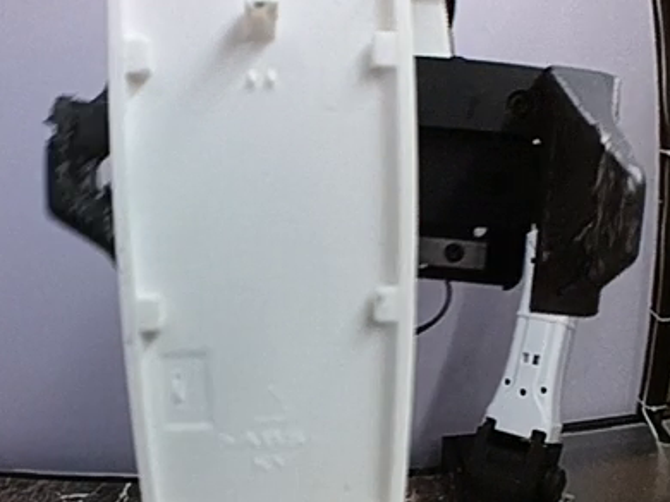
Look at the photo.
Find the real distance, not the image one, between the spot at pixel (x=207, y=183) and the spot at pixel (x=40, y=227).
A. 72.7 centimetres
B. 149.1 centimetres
A.
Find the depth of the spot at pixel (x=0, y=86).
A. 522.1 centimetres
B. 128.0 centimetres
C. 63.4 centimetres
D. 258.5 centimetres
C.
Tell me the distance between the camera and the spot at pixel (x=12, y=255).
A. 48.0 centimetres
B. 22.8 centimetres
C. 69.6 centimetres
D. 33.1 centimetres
C.
